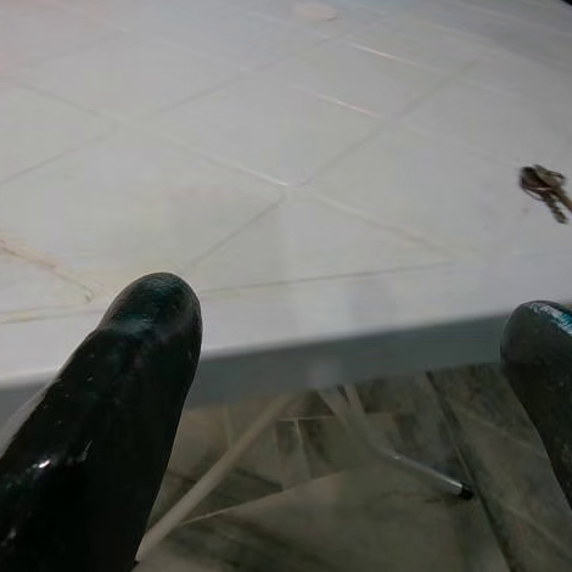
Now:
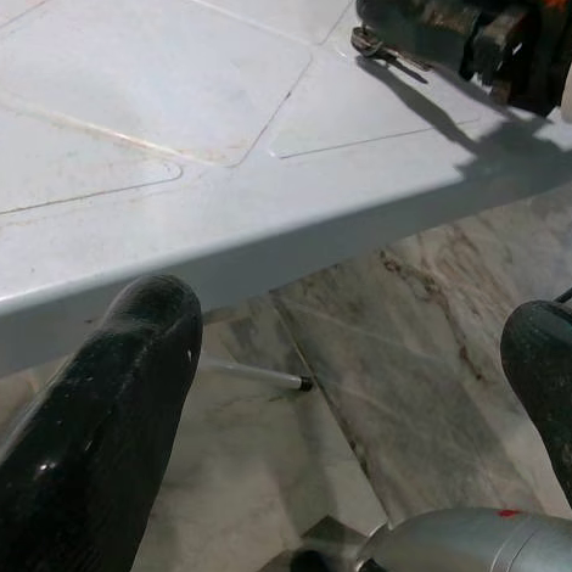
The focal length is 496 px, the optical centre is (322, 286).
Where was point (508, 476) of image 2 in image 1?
out of view
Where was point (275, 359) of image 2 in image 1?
[436, 460]
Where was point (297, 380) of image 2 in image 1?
[457, 485]
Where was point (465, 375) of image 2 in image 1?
out of view
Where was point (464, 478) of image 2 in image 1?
out of view
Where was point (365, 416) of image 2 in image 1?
[529, 543]
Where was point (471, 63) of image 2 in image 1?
moved
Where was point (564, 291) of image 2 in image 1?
out of view
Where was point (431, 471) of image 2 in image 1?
out of view
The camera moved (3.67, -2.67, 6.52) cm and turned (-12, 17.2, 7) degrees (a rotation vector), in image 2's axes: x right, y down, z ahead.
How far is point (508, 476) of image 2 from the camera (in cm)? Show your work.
Match in image 1: out of view, so can't triangulate
Depth by eye ≈ 97.3 cm
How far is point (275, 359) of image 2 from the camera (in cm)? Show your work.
Match in image 1: (436, 460)
Lens distortion: small
With the camera's turn undone = (436, 460) rotated by (12, -17.2, -7) degrees = (296, 341)
Parallax in x = 296 - 275 = 21 px
Pixels from centre = 296 - 322 = -26 px
Depth = (focal length · move right - pixels from centre · move ahead) / parallax = (496 · 3.67 - (-26) · 6.52) / 21 = (1820.32 - (-169.52)) / 21 = 1989.84 / 21 = 94.8 cm
